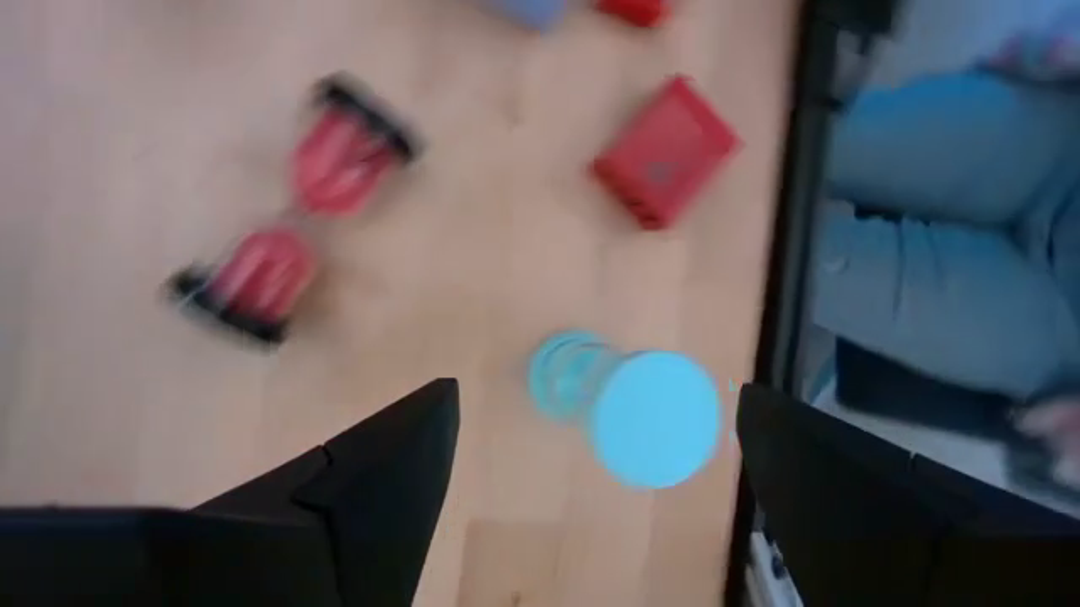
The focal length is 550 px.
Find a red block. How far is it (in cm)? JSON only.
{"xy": [662, 154], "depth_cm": 24.4}
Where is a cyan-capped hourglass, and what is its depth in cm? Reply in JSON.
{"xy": [625, 405], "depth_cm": 16.8}
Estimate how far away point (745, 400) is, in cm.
10.3
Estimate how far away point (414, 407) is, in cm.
9.0
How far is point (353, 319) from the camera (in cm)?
24.2
